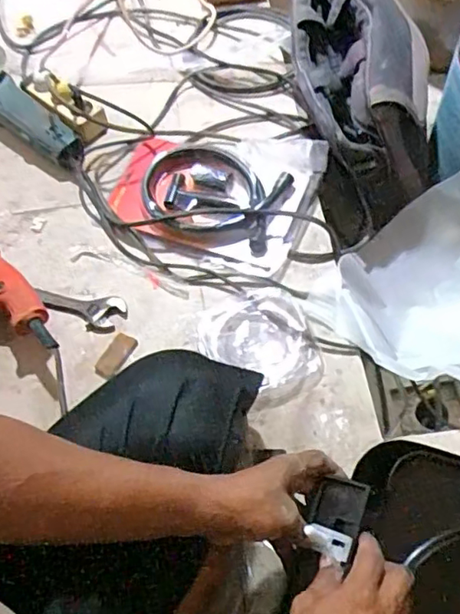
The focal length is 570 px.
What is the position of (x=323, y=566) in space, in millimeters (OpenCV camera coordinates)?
(89, 245, 523)

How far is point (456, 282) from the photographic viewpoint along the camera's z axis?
0.889 metres

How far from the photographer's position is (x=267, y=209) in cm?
80.4

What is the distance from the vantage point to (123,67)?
103.7 cm

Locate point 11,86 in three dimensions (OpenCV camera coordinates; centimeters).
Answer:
(-35.2, -35.3, 93.3)

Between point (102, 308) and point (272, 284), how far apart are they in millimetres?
238

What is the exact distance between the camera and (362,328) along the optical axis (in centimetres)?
77.3

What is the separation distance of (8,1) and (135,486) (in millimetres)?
1124

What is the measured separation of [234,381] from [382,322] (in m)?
0.326

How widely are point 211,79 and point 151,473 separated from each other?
2.492ft

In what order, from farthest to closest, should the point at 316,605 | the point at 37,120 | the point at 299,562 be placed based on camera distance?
the point at 37,120, the point at 299,562, the point at 316,605

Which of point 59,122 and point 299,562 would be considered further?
point 59,122

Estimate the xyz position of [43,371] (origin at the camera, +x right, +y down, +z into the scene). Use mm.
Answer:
(-247, 85, 745)

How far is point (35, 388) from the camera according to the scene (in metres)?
0.745

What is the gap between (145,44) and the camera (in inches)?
41.48

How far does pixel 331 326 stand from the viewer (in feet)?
2.503

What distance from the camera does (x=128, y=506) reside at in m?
0.461

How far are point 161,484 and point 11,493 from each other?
11.9cm

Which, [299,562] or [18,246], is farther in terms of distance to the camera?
[18,246]

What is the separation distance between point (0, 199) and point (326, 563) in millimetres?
723

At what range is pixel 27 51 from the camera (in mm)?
1090

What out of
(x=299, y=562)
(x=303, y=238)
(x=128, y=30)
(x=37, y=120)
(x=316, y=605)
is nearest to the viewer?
(x=316, y=605)

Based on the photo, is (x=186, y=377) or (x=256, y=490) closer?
(x=256, y=490)
